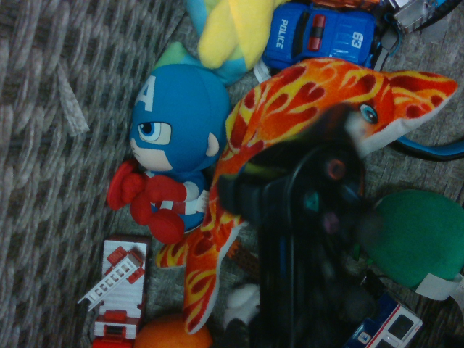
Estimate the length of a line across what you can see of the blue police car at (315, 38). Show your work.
Physical span ≈ 8.9 cm
Endpoints: (271, 34), (372, 45)
Span in pixels = sqrt((372 - 271)^2 + (45 - 34)^2) = 102 px
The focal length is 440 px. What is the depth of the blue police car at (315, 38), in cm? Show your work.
Depth = focal length * physical span / span in pixels = 440 * 8.9 / 102 = 38.4 cm
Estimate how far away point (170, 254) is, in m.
0.446
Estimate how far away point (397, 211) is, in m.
0.399
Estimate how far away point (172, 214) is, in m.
0.404
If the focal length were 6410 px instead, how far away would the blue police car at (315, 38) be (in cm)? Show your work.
Depth = focal length * physical span / span in pixels = 6410 * 8.9 / 102 = 559.3 cm
